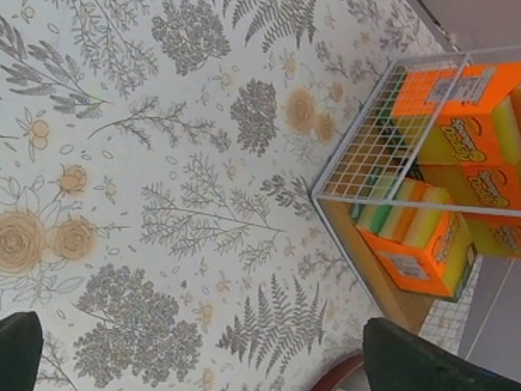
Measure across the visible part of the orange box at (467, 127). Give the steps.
True span ≈ 9.1 cm
Edge pixels: (467, 66), (467, 163)
Apparent span = 163 - 66 = 97 px
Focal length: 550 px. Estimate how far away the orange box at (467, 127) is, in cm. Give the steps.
Distance = focal length * true span / apparent span = 550 * 9.1 / 97 = 51.6 cm
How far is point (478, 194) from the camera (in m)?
0.582
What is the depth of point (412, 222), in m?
0.546
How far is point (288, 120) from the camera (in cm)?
49.2
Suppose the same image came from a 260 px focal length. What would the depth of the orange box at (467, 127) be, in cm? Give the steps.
Distance = focal length * true span / apparent span = 260 * 9.1 / 97 = 24.4 cm
